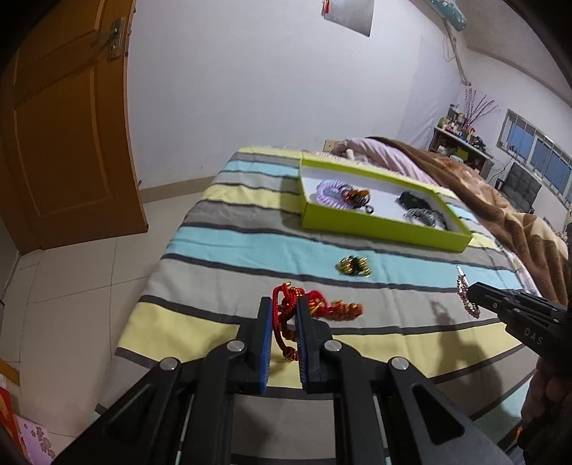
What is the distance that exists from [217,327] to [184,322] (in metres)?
0.03

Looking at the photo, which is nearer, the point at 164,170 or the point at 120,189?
the point at 120,189

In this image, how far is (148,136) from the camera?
2.990 ft

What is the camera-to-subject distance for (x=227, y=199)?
0.893ft

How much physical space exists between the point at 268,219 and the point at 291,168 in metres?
0.17

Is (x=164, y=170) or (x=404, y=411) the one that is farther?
(x=164, y=170)

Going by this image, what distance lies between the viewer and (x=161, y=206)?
1095mm

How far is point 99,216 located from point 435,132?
9.754 feet

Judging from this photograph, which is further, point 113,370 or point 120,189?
point 120,189

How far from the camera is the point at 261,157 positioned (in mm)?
405

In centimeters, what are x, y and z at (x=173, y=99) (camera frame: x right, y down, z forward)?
(-56.3, -75.7, 84.4)

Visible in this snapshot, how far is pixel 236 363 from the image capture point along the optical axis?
68 millimetres

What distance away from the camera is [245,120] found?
109.3 cm

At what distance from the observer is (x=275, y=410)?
0.11 meters

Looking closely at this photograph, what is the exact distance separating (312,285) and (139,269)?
0.84 metres

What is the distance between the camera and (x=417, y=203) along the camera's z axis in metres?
0.34

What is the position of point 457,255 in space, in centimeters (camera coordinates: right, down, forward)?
(27.0, 1.5, 25.9)
